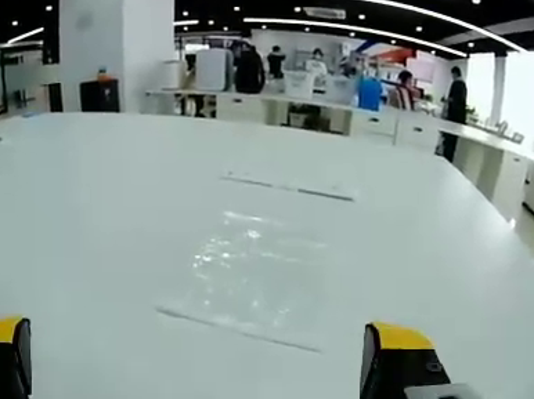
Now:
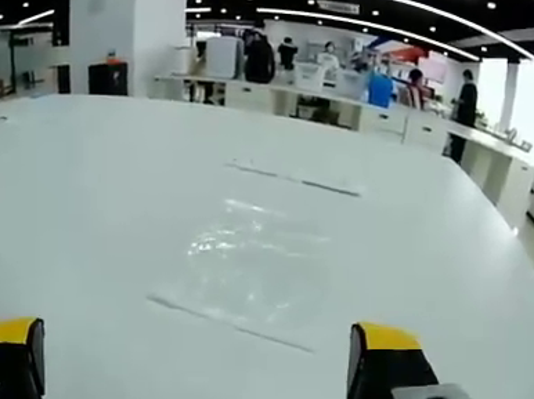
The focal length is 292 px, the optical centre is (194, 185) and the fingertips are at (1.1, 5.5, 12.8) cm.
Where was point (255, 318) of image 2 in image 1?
[261, 324]
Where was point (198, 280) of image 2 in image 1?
[203, 291]
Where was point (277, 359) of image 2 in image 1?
[286, 362]
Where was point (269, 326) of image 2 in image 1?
[275, 330]
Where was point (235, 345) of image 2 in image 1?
[244, 351]
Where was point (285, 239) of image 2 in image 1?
[285, 247]
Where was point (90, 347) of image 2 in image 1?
[96, 358]
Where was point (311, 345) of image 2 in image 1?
[319, 347]
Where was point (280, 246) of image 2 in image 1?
[279, 254]
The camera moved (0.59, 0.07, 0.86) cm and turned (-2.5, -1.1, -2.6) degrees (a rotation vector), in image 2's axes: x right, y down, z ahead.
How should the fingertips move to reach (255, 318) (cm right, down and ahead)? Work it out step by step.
Match in image 1: (261, 324)
Lens distortion: too large to triangulate
Estimated depth ~ 25.3 cm
Right of the camera ~ 5.8 cm
Down from the camera ~ 12.7 cm
Offset = (right, down, depth) - fingertips = (5.8, 12.7, 25.3) - (1.1, 5.5, 12.8) = (4.7, 7.2, 12.5) cm
Is that point where the fingertips would close? no
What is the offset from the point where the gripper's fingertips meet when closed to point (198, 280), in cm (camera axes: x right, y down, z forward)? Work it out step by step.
Match in image 1: (203, 291)
Lens distortion: small
Without the rotation = (203, 291) rotated by (2.5, 1.1, 2.6) degrees = (204, 277)
Parallax in x = 204 - 198 = 6 px, too small to triangulate
Estimated depth ~ 30.0 cm
Right of the camera ~ 0.4 cm
Down from the camera ~ 10.2 cm
Offset = (right, down, depth) - fingertips = (0.4, 10.2, 30.0) - (1.1, 5.5, 12.8) = (-0.7, 4.7, 17.2) cm
Is that point where the fingertips would close? no
